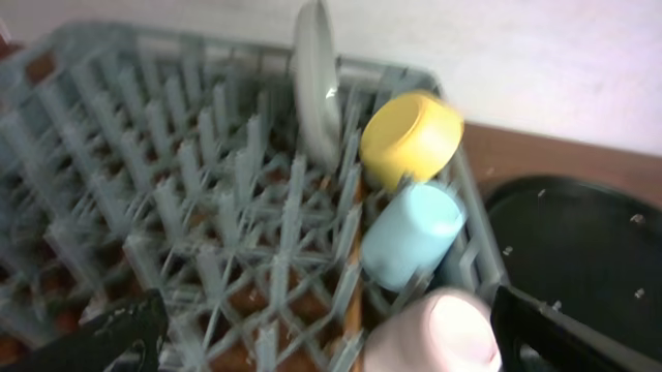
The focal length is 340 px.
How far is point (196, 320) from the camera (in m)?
0.28
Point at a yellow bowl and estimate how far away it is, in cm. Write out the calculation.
Pixel: (415, 129)
Opposite edges: (374, 175), (445, 104)
Span in pixels = sqrt((445 - 374)^2 + (175 - 104)^2) = 100 px
Actual span: about 10.7 cm
Distance = focal length * actual span / span in pixels = 340 * 10.7 / 100 = 36.4 cm
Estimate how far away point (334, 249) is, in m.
0.35
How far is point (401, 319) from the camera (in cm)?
23.1
